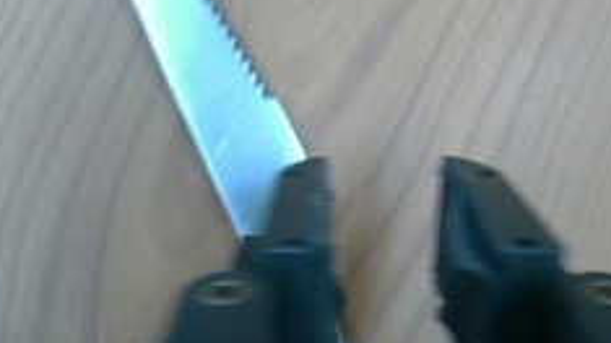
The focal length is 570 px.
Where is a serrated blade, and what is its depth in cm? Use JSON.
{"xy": [237, 118], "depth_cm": 13.0}
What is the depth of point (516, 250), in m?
0.080
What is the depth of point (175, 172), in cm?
12.9
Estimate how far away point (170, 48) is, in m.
0.128
